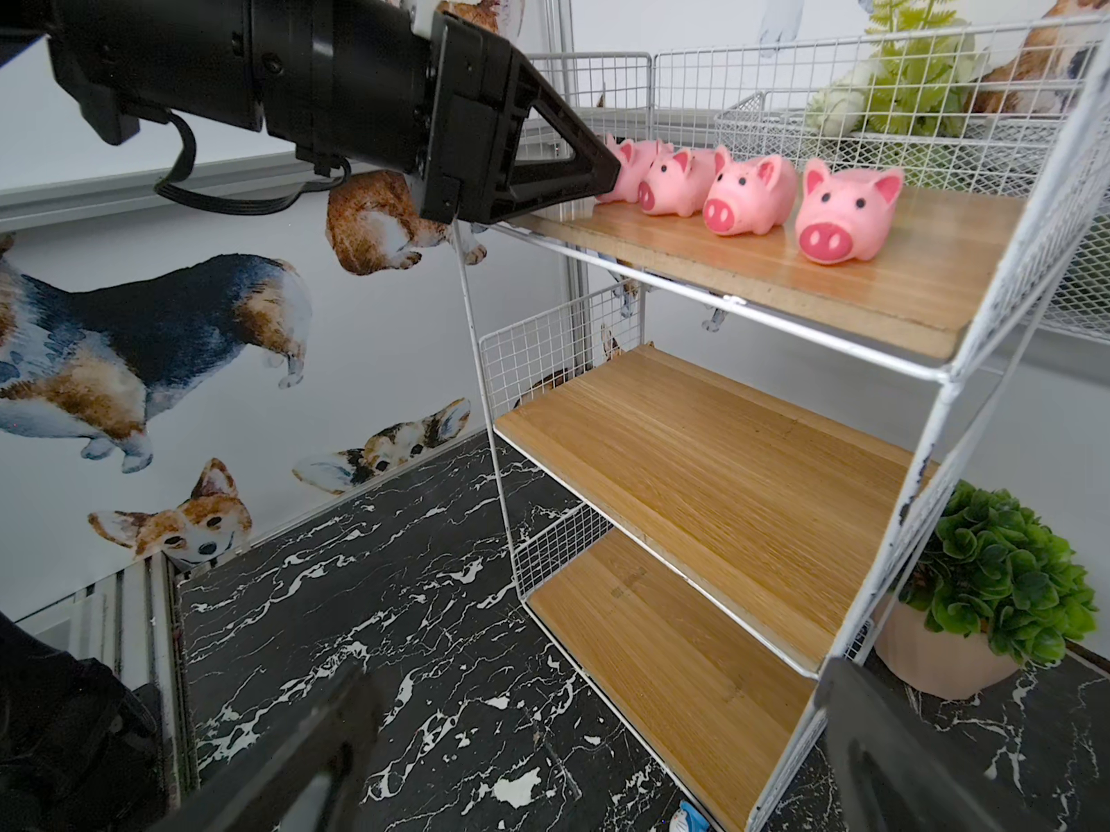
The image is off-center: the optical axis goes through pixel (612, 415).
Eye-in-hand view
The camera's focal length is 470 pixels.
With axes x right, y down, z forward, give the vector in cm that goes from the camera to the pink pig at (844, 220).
(8.6, -6.6, 16.5)
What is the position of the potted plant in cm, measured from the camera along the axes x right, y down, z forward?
(29.4, 11.8, 34.1)
